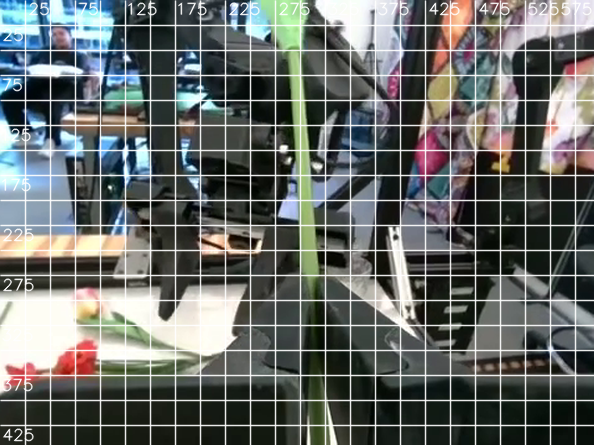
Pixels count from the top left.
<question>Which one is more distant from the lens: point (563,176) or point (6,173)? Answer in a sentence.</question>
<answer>I think point (6,173).</answer>
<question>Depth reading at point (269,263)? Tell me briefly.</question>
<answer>Maybe 0.28 m.</answer>
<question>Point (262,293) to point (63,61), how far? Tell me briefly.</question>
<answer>approx 4.01 m</answer>
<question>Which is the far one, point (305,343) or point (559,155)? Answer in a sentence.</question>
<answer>The more distant is point (559,155).</answer>
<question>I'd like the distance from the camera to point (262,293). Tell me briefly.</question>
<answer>About 0.27 m from the camera.</answer>
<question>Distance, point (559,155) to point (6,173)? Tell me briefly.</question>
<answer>Roughly 3.78 m.</answer>
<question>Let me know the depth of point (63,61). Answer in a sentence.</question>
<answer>Point (63,61) sits about 3.40 m away.</answer>
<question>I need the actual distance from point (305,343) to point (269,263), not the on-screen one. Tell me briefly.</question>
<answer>~0.21 m</answer>
